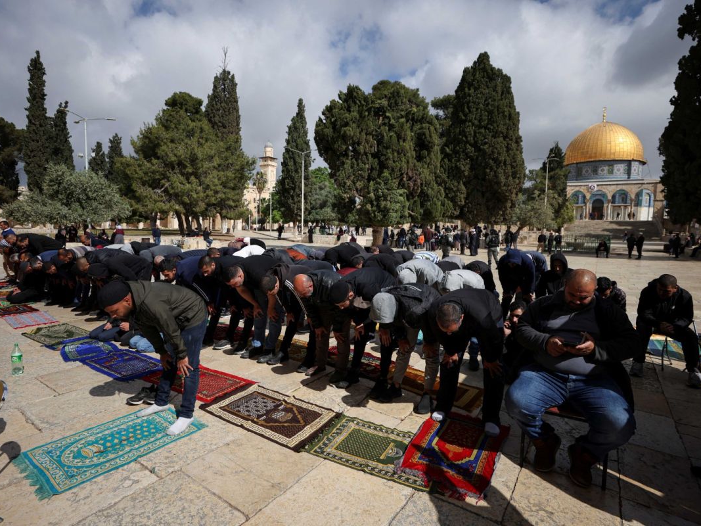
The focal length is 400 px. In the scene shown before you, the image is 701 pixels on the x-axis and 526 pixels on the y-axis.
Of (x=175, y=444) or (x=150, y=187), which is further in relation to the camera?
(x=150, y=187)

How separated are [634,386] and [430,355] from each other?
9.18 feet

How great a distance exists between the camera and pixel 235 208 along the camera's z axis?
1254 inches

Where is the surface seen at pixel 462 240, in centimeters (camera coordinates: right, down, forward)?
(670, -133, 2405)

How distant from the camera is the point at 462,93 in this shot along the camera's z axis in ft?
103

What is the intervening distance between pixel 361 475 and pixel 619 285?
42.3 feet

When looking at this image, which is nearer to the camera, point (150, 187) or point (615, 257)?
point (615, 257)

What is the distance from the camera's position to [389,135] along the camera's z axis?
2439 cm

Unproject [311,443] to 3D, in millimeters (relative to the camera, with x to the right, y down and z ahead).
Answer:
(-358, 1616, 3537)

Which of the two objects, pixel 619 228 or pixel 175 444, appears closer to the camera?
pixel 175 444

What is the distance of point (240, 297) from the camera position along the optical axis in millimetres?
5940

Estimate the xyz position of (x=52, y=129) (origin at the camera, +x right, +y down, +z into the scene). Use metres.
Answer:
(-25.99, -11.59, 33.37)

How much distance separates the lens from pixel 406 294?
4.17 meters

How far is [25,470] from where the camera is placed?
9.84ft

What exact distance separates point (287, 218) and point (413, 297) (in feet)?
143

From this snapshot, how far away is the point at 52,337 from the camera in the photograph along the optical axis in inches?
247

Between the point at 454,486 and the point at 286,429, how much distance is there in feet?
5.18

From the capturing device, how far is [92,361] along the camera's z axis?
5.37 m

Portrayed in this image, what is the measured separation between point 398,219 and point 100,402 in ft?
71.6

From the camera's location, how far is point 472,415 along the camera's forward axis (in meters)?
4.18

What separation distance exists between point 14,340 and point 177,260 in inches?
112

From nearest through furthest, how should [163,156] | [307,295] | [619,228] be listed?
[307,295] < [163,156] < [619,228]

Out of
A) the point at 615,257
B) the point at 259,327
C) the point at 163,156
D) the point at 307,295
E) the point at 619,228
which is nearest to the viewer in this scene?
the point at 307,295
